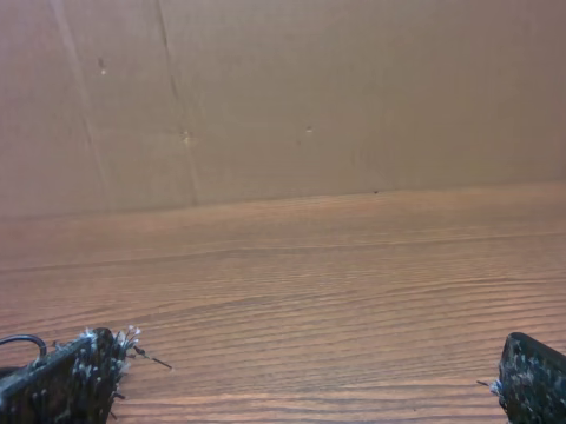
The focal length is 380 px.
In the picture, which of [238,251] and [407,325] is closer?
[407,325]

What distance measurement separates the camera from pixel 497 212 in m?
0.52

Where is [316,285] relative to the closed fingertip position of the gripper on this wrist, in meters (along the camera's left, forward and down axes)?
(-0.029, 0.322, 0.046)

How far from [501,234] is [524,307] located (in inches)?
5.56

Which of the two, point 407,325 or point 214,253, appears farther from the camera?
point 214,253

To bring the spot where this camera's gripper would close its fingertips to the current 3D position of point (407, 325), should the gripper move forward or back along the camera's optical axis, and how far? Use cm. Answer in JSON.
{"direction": "forward", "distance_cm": 25.2}

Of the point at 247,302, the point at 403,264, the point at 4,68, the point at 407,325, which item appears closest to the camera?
the point at 407,325

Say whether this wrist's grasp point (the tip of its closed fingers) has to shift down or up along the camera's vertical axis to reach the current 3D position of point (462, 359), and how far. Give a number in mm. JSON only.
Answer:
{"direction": "down", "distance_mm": 88}

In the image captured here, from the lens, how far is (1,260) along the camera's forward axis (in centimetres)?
55.1

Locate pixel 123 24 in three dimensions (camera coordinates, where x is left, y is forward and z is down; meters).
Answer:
(0.221, 0.549, -0.262)

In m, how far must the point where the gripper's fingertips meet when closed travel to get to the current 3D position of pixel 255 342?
0.27

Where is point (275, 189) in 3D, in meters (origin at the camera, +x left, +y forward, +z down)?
(0.011, 0.639, -0.038)

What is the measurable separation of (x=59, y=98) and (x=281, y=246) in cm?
40.7

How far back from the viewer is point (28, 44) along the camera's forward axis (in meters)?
0.57

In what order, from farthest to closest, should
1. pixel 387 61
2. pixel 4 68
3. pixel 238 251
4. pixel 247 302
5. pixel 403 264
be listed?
pixel 4 68 → pixel 387 61 → pixel 238 251 → pixel 403 264 → pixel 247 302

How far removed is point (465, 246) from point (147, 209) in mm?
496

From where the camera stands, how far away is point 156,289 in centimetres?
44.8

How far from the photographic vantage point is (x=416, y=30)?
524 mm

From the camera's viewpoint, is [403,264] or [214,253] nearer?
[403,264]

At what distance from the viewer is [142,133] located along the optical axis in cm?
61.3

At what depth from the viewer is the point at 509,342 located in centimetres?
8.7

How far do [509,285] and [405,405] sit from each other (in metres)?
0.19

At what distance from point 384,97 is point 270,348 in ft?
1.33

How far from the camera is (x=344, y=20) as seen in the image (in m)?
0.53

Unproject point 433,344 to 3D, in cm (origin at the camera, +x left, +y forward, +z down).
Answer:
(-13.1, 32.2, 11.5)

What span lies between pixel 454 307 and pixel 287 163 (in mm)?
351

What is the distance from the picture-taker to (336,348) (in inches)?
13.15
